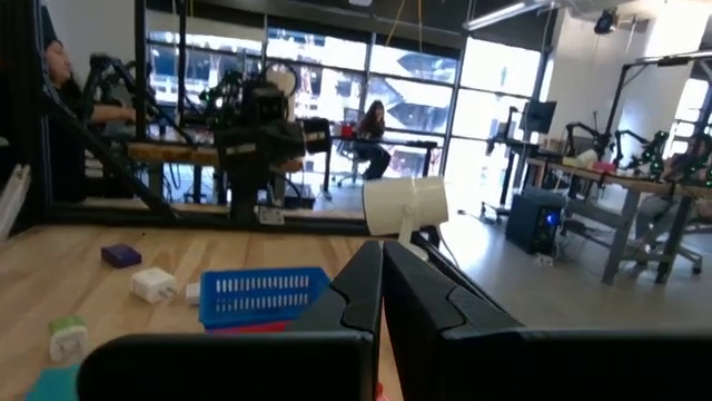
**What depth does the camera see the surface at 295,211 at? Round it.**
Depth: 0.87 metres.

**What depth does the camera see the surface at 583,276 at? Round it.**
Depth: 2.99 metres.

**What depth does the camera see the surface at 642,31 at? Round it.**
Depth: 4.01 metres.

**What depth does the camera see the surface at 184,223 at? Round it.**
Depth: 0.72 metres.

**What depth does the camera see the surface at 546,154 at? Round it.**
Depth: 3.72 metres.

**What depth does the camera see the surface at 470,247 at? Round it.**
Depth: 3.34 metres.

